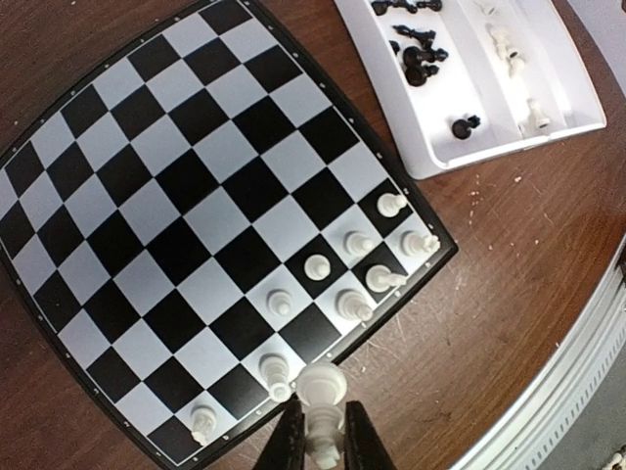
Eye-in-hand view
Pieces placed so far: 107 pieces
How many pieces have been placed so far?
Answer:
So far, 107 pieces have been placed.
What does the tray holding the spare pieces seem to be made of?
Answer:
White plastic
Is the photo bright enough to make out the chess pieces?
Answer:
Yes, the lighting is bright enough to see the pieces clearly.
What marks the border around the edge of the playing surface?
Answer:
Small pale marks on black
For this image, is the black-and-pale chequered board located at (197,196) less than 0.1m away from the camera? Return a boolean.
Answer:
false
